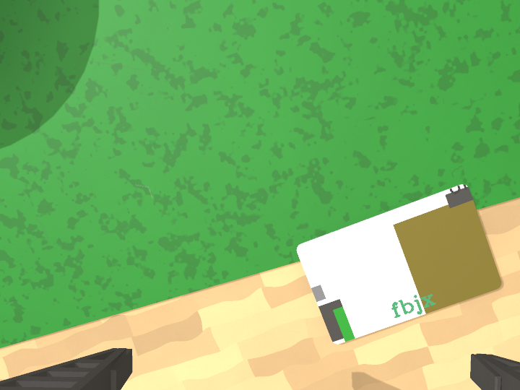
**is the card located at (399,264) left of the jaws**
No

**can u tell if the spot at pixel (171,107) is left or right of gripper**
Left

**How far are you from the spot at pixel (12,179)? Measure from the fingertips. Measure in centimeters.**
17.5 cm

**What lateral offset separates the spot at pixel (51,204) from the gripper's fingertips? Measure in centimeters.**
Left 11.6 cm

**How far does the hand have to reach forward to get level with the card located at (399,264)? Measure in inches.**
3.7 in

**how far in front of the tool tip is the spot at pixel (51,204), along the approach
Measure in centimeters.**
9.9 cm

